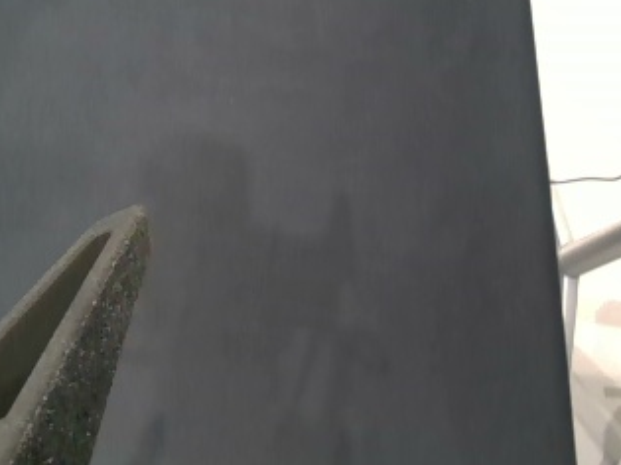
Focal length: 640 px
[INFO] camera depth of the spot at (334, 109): 16.9 inches.
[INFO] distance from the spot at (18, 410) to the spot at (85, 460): 0.8 inches.
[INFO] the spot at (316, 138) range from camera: 16.5 inches.
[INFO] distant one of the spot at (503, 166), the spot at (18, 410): The spot at (503, 166).
